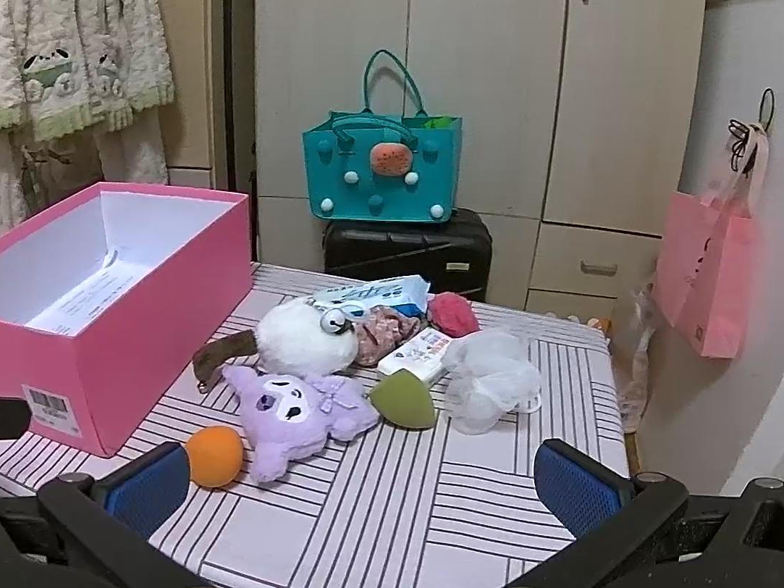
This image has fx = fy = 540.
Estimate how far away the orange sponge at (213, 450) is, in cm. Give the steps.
Actual span ≈ 4.1 cm
Edges: (209, 426), (221, 487)
Apparent span = √((221 - 209)² + (487 - 426)²) = 62 px
Depth = focal length × actual span / apparent span = 540 × 4.1 / 62 = 35.7 cm
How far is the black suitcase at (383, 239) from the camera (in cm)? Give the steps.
Actual span ≈ 34.5 cm
Edges: (325, 229), (490, 258)
Apparent span = √((490 - 325)² + (258 - 229)²) = 168 px
Depth = focal length × actual span / apparent span = 540 × 34.5 / 168 = 110.9 cm
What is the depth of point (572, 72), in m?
1.039
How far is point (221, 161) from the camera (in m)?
1.405
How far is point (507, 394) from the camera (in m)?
0.380
